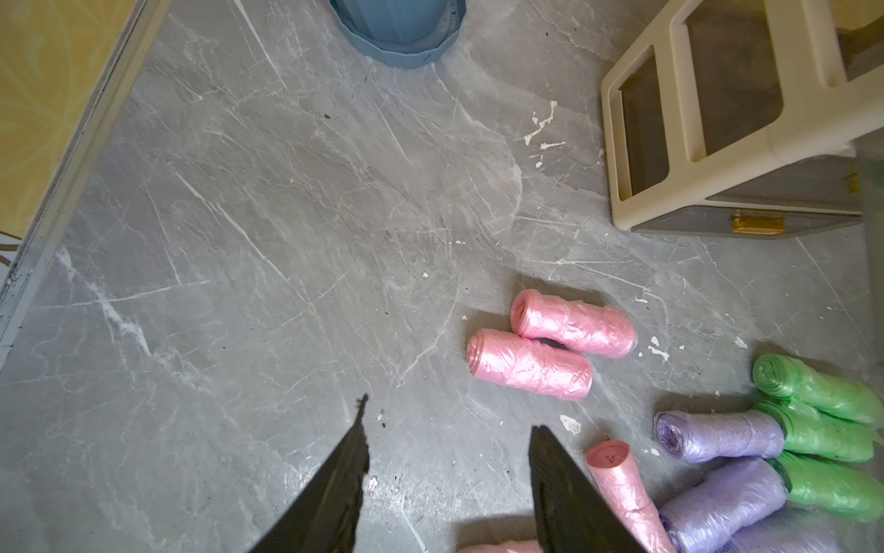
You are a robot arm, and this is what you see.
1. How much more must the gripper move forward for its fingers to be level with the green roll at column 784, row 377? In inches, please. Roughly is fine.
6
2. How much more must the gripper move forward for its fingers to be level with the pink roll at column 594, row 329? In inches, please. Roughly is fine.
6
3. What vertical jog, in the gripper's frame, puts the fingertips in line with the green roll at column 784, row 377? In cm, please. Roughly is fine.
13 down
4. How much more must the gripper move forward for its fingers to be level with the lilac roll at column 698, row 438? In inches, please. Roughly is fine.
4
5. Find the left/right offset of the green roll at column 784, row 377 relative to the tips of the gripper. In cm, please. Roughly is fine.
32 to the right
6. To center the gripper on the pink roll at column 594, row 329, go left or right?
right
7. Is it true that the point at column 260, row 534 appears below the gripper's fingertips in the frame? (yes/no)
Yes.
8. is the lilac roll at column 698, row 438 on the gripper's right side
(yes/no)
Yes.
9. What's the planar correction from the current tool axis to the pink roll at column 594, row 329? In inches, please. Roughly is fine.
5 to the right / 3 down
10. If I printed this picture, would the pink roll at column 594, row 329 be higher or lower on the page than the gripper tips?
Higher.
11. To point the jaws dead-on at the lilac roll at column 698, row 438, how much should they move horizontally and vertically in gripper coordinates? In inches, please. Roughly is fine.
8 to the right / 6 down
